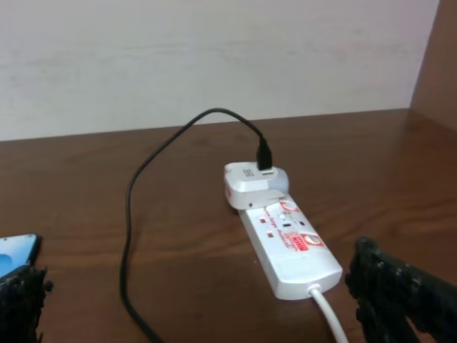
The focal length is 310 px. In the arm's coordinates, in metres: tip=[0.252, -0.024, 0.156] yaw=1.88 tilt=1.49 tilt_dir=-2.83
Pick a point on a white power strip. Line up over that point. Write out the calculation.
White power strip: pixel (287, 244)
Where the gripper would land: below the picture
Offset right in the picture ≈ 0.097 m
Offset up in the picture ≈ 0.161 m
Picture right, in the arm's axes = (cos(yaw), sin(yaw)) = (cos(1.88), sin(1.88)) = (-0.304, 0.953)
Picture up, in the arm's axes = (-sin(yaw), cos(yaw)) = (-0.953, -0.304)
Move = offset right × picture right + offset up × picture up = 0.097 × (-0.304, 0.953) + 0.161 × (-0.953, -0.304) = (-0.183, 0.043) m
Target = tip + move = (0.252, -0.024) + (-0.183, 0.043) = (0.069, 0.019) m
Length of the move = √((-0.183)² + 0.043²) = 0.188 m
Lined up before moving (within 0.02 m)? 0.188 ≥ 0.02, so no
